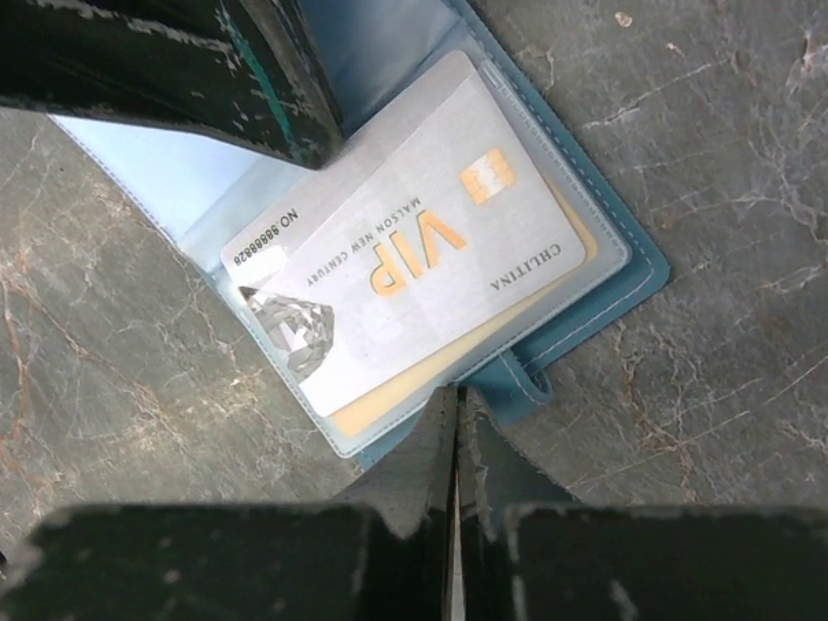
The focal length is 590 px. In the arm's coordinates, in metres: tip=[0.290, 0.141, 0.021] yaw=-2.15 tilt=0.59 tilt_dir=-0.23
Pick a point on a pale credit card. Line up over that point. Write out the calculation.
Pale credit card: pixel (443, 239)
Spot straight below the gripper: (469, 374)
Error right in the picture ≈ -0.003 m
Error up in the picture ≈ 0.040 m
Picture right, in the arm's axes = (cos(yaw), sin(yaw)) = (cos(-2.15), sin(-2.15)) = (-0.547, -0.837)
Picture up, in the arm's axes = (-sin(yaw), cos(yaw)) = (0.837, -0.547)
Move = error right * picture right + error up * picture up = -0.003 * (-0.547, -0.837) + 0.040 * (0.837, -0.547) = (0.035, -0.019) m
Goal = tip + move = (0.290, 0.141) + (0.035, -0.019) = (0.325, 0.122) m
Distance to move = sqrt(0.035^2 + (-0.019)^2) = 0.040 m
Lined up already (within 0.02 m)? 0.040 >= 0.02, so no
